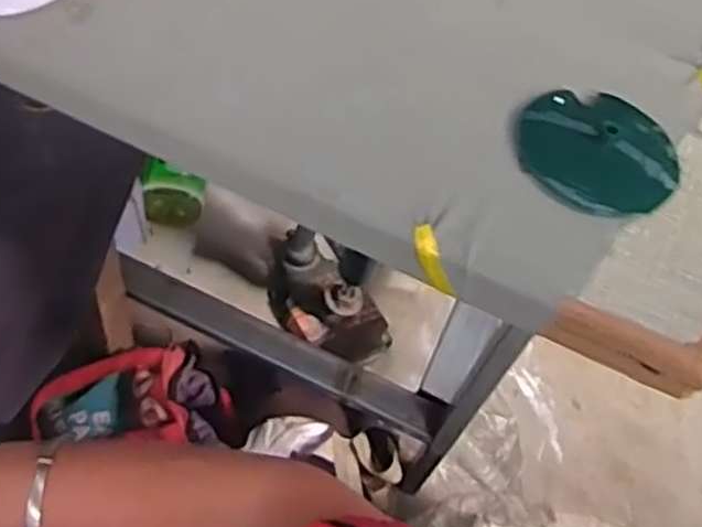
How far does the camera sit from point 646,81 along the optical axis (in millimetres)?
421

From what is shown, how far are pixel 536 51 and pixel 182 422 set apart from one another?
0.53 meters

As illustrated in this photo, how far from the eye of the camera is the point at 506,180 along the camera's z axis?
37.4 centimetres

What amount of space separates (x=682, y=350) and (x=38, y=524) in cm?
31.4

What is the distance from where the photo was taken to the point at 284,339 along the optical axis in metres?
0.87

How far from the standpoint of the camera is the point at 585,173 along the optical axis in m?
0.38

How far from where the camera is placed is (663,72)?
429 mm

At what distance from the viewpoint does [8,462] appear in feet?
1.35

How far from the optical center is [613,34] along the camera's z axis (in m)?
0.44

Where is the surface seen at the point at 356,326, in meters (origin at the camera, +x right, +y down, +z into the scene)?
(0.004, 0.078, 1.039)

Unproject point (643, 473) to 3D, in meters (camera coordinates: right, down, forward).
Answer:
(0.365, 0.262, 1.074)

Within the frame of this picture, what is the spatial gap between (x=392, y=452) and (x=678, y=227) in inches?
22.16

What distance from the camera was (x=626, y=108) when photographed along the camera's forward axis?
0.41m

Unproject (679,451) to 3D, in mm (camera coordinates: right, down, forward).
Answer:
(404, 230, 1056)

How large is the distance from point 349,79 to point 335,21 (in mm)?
36

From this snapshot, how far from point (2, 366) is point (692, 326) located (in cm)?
45.5

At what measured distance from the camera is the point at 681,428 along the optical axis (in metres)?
1.06
